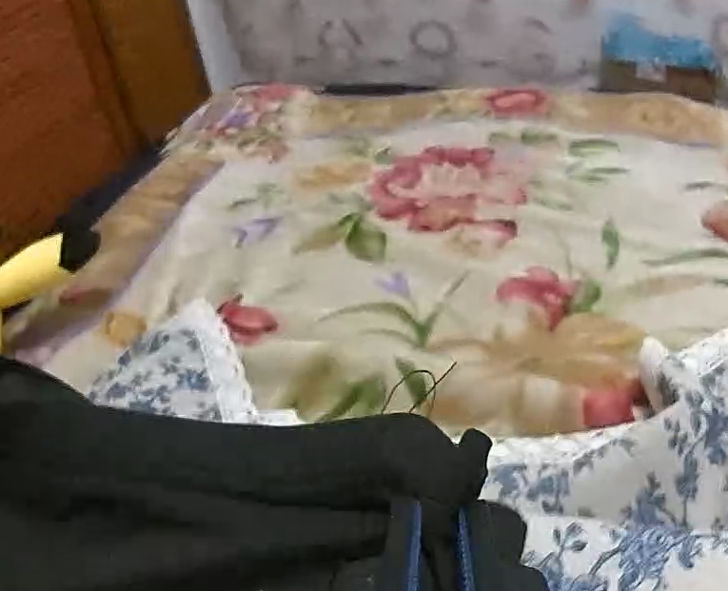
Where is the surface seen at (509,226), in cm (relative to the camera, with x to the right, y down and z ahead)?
(19.7, -9.7, 78.4)

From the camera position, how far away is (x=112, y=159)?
1180mm

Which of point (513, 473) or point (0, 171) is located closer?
point (513, 473)

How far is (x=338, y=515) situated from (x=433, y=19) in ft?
6.08

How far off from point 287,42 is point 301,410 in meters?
1.72

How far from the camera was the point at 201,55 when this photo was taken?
2.08 metres

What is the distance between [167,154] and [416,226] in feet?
2.04

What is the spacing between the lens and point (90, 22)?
1.05 m

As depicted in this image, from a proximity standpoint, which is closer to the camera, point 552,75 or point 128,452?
point 128,452

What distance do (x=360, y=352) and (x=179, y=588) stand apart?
1.611 feet

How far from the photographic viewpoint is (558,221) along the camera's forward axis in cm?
77.3

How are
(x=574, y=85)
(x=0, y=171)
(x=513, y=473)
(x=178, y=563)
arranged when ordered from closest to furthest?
(x=178, y=563) → (x=513, y=473) → (x=0, y=171) → (x=574, y=85)

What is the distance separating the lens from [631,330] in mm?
576

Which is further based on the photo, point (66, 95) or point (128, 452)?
point (66, 95)

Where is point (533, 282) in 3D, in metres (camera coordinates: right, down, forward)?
(0.200, -0.018, 0.678)

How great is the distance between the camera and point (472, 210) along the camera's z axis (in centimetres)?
82.9

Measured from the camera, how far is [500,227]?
783 mm

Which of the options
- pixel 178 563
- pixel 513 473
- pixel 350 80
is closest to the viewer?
pixel 178 563

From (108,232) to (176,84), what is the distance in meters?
1.30

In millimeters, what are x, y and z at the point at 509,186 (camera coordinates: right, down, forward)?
(218, -170, 869)

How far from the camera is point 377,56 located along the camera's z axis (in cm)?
187.8

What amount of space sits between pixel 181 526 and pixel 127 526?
0.069 ft

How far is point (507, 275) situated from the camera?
695 mm
